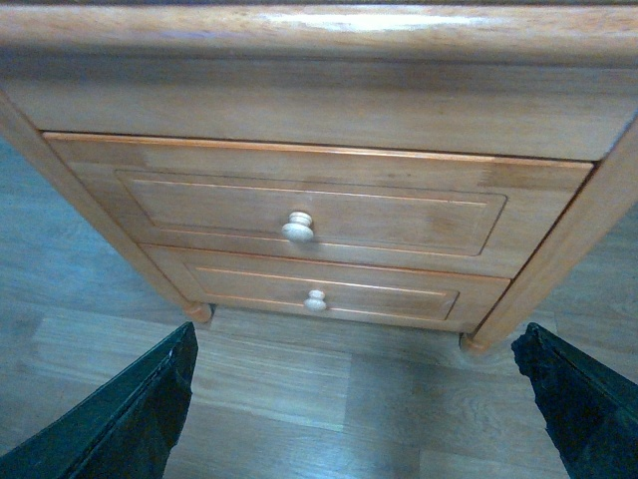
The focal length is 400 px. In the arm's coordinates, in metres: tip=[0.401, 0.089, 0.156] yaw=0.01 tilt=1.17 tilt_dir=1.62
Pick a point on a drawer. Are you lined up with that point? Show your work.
Drawer: at (357, 293)
Spot straight below the gripper: below the image
Gap right in the image ≈ 0.005 m
Gap up in the image ≈ 0.174 m
Image right, in the arm's axes = (cos(yaw), sin(yaw)) = (cos(0.01), sin(0.01)) = (1.000, 0.010)
Image up, in the arm's axes = (-sin(yaw), cos(yaw)) = (-0.010, 1.000)
Move = gap right × image right + gap up × image up = 0.005 × (1.000, 0.010) + 0.174 × (-0.010, 1.000) = (0.003, 0.174) m
Target = tip + move = (0.401, 0.089) + (0.003, 0.174) = (0.404, 0.263) m
Distance to move = √(0.003² + 0.174²) = 0.174 m
Lined up (within 0.02 m)? 0.174 ≥ 0.02, so no
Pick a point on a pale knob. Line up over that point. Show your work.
Pale knob: at (297, 232)
Spot straight below the gripper: below the image
Gap right in the image ≈ -0.039 m
Gap up in the image ≈ 0.150 m
Image right, in the arm's axes = (cos(yaw), sin(yaw)) = (cos(0.01), sin(0.01)) = (1.000, 0.010)
Image up, in the arm's axes = (-sin(yaw), cos(yaw)) = (-0.010, 1.000)
Move = gap right × image right + gap up × image up = -0.039 × (1.000, 0.010) + 0.150 × (-0.010, 1.000) = (-0.041, 0.150) m
Target = tip + move = (0.401, 0.089) + (-0.041, 0.150) = (0.360, 0.239) m
Distance to move = √((-0.041)² + 0.150²) = 0.156 m
Already lined up (within 0.02 m)? 0.156 ≥ 0.02, so no
